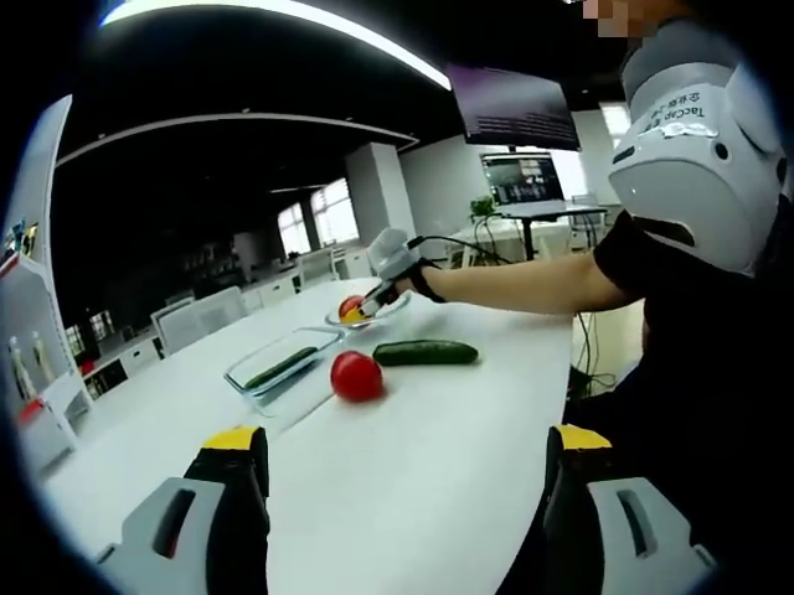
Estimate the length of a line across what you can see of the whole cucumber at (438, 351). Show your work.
Real size: about 15.5 cm
Endpoints: (372, 353), (478, 351)
Apparent size = sqrt((478 - 372)^2 + (353 - 351)^2) = 106 px
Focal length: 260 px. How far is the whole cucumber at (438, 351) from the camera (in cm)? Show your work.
Depth = focal length * real size / apparent size = 260 * 15.5 / 106 = 38.0 cm
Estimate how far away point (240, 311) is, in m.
1.063
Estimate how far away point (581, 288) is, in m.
0.332
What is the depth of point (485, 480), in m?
0.166
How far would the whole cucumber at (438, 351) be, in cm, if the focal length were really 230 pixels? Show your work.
Depth = focal length * real size / apparent size = 230 * 15.5 / 106 = 33.6 cm
